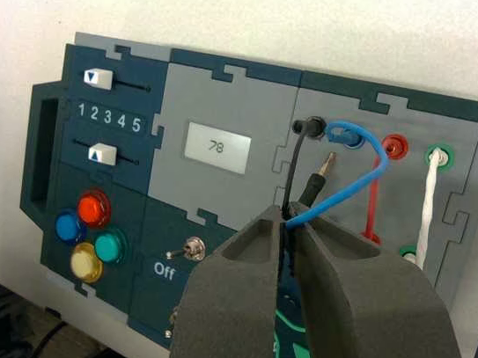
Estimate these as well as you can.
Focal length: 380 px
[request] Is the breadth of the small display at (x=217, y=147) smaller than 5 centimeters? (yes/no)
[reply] Yes
